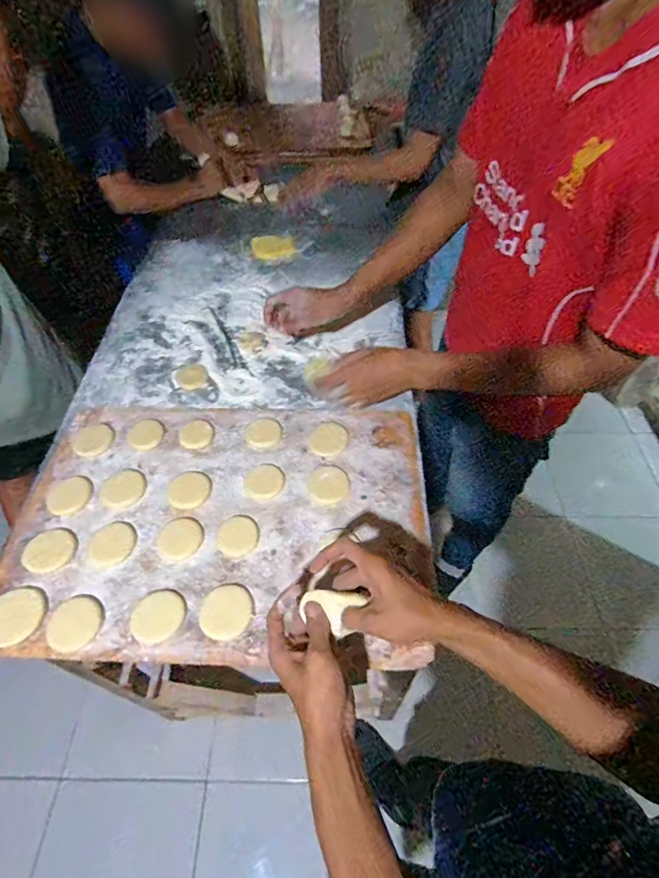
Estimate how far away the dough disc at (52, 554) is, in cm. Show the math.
Edge pixels: (21, 564), (76, 537)
True span ≈ 8.5 cm
Span in the image = sqrt((76 - 21)^2 + (564 - 537)^2) = 61 px
Focal length ≈ 450 px
Depth = focal length * true span / span in the image = 450 * 8.5 / 61 = 62.7 cm
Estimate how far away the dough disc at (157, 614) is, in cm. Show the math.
Edge pixels: (129, 617), (185, 617)
True span ≈ 7.0 cm
Span in the image = 185 - 129 = 56 px
Depth = focal length * true span / span in the image = 450 * 7.0 / 56 = 56.2 cm
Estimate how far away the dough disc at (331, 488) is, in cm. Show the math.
Edge pixels: (307, 486), (350, 486)
True span ≈ 6.6 cm
Span in the image = 350 - 307 = 43 px
Depth = focal length * true span / span in the image = 450 * 6.6 / 43 = 69.1 cm
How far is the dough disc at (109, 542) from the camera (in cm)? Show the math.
Edge pixels: (88, 544), (136, 544)
True span ≈ 6.7 cm
Span in the image = 136 - 88 = 48 px
Depth = focal length * true span / span in the image = 450 * 6.7 / 48 = 62.8 cm
